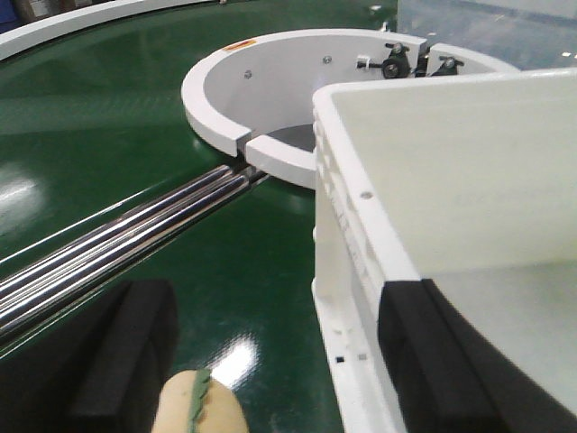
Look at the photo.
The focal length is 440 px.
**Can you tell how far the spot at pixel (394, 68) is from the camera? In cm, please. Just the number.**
100.4

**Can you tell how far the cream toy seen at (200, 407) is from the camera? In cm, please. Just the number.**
30.8

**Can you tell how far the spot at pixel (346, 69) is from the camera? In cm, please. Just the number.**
107.0

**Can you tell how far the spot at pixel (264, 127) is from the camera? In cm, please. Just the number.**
110.4

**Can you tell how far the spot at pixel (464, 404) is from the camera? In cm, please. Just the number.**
6.9

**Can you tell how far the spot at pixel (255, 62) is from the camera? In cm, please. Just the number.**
100.8

